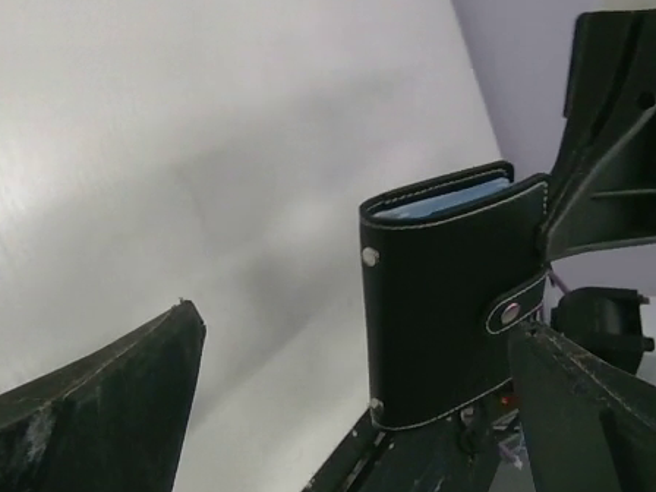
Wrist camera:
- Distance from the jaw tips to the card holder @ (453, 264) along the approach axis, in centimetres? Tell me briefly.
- About 4.7 cm along the axis.
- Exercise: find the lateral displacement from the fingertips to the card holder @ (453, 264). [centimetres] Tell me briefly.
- 3.1 cm to the right.
